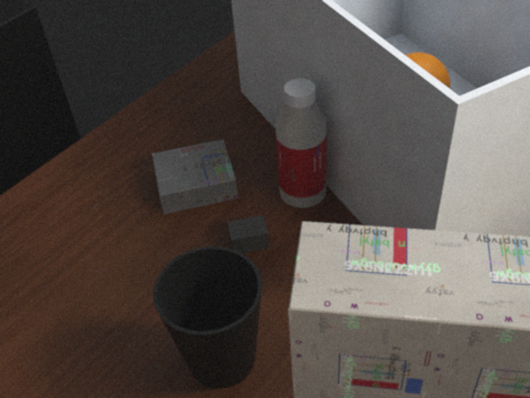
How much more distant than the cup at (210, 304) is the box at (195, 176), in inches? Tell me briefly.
I'd say 5.2 inches.
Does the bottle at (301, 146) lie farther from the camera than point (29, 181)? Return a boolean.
False
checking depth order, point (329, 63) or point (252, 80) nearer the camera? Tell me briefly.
Point (329, 63) is the nearer one.
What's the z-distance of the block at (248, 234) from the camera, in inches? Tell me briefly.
Estimated at 25.6 inches.
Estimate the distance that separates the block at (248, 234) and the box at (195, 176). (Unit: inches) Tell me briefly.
Around 4.0 inches.
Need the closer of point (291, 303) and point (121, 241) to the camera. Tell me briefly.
Point (291, 303) is closer.
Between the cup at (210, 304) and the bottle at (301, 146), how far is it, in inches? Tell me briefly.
They're about 7.1 inches apart.
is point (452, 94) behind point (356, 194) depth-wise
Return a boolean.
False
